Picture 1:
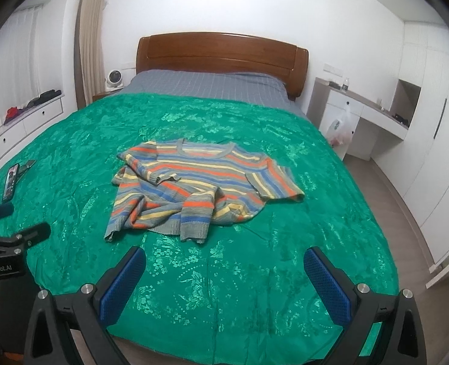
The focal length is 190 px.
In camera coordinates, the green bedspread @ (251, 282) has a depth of 27 centimetres.
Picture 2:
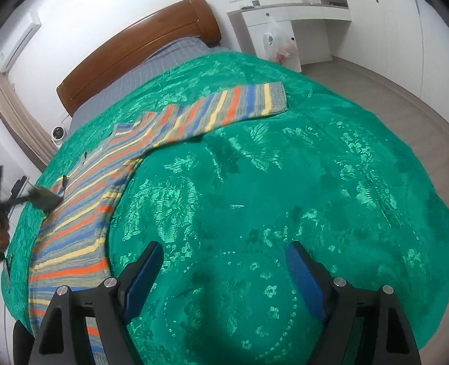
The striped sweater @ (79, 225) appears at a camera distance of 23 centimetres.
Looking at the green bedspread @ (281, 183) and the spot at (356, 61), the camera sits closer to the green bedspread @ (281, 183).
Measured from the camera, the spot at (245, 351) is 8 centimetres away.
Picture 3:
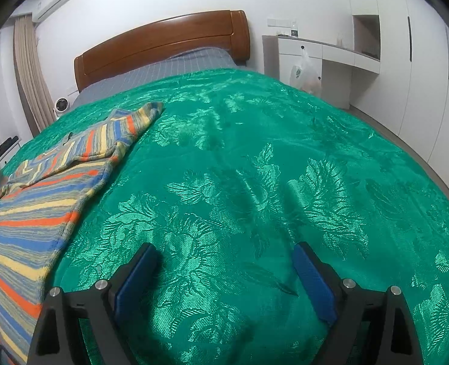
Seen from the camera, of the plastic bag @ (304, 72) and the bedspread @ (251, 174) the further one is the plastic bag.
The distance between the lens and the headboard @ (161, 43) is 132 centimetres.
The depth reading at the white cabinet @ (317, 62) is 122 centimetres.
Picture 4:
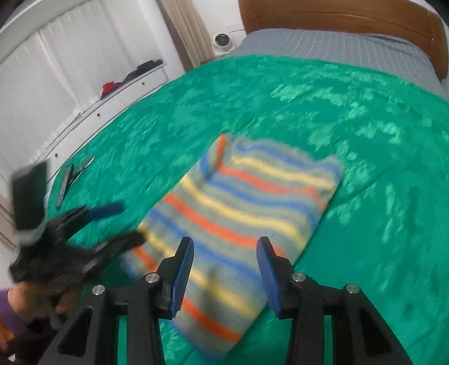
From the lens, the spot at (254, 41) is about 114 centimetres away.
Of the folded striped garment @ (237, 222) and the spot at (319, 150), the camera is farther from the spot at (319, 150).
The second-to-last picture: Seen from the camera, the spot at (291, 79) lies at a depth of 130 centimetres.
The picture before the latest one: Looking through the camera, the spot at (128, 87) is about 109 centimetres away.
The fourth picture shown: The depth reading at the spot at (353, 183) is 19 centimetres.
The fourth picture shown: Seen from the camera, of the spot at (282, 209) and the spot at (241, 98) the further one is the spot at (241, 98).
